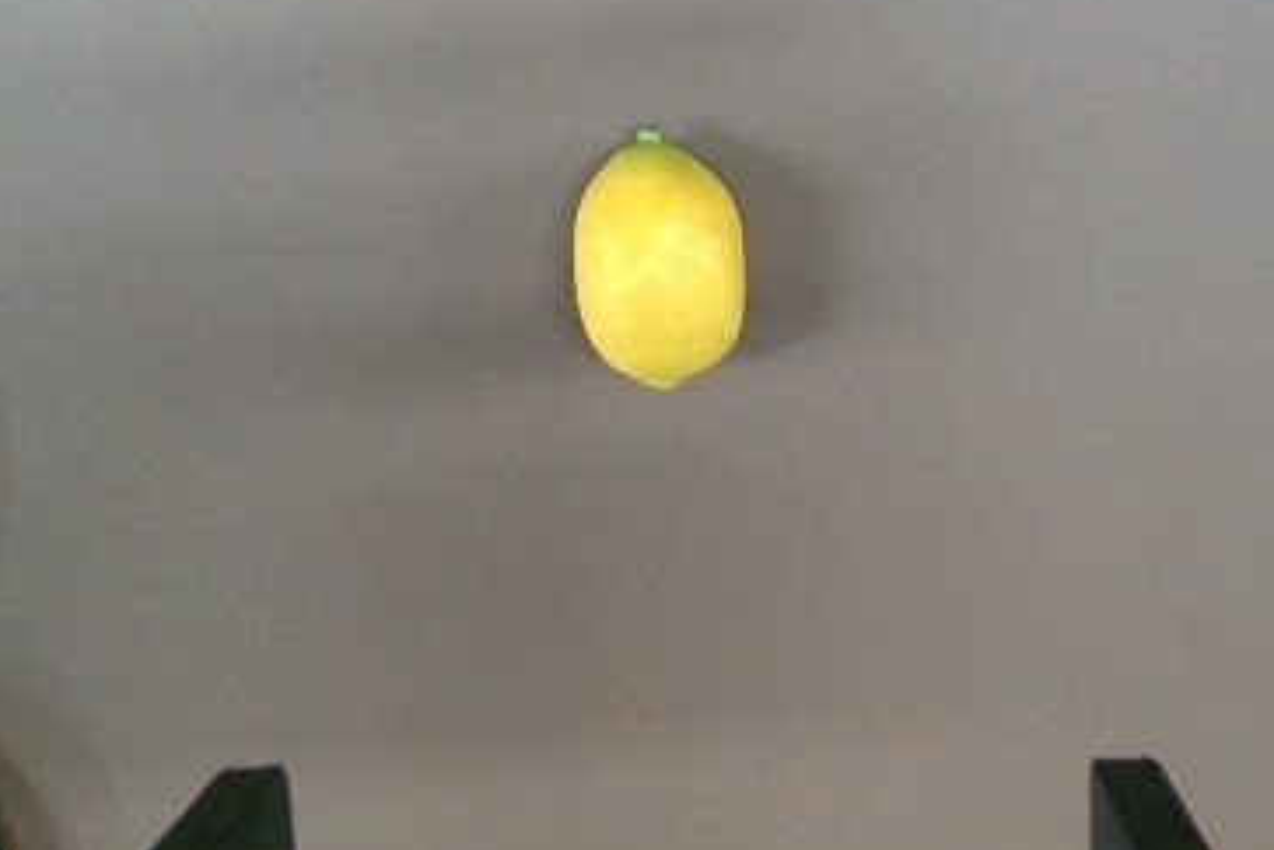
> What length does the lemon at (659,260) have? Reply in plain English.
Approximately 9.1 cm.
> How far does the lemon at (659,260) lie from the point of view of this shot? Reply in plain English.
Maybe 45.9 cm.
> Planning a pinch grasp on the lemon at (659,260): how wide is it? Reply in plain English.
I'd say 6.1 cm.
